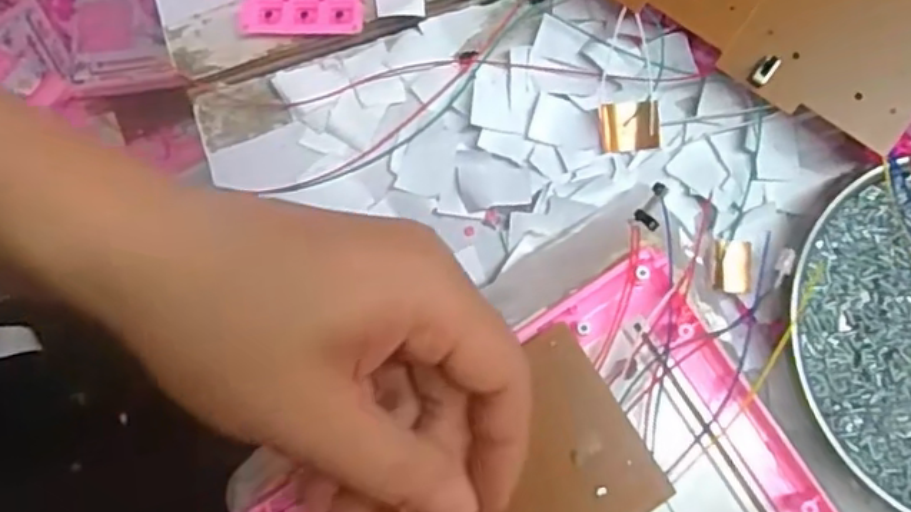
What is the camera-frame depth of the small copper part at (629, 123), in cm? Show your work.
Edges: (598, 126), (659, 126)
Real span parallel to the image plane ≈ 2.6 cm
Span in pixels = 659 − 598 = 61 px
Focal length ≈ 800 px
Depth = focal length × real span ÷ span in pixels = 800 × 2.6 ÷ 61 = 34.1 cm
